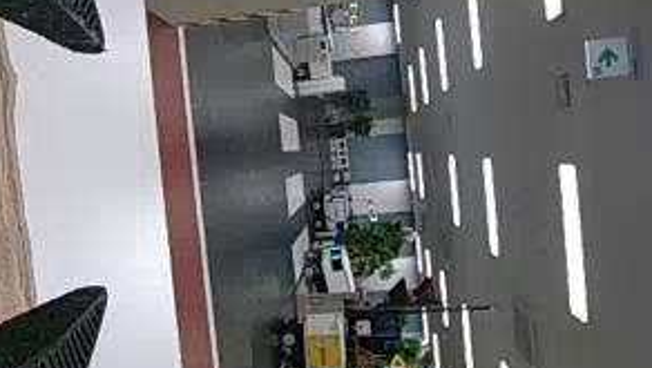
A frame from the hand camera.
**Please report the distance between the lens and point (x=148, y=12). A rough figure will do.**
2.6 meters.

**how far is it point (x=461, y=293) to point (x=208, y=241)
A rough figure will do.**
7.0 meters.

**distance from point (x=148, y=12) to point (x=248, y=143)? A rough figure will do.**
2.3 meters.

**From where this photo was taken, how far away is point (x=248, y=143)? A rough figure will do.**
4.9 meters.

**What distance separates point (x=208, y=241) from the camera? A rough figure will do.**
3.4 meters.

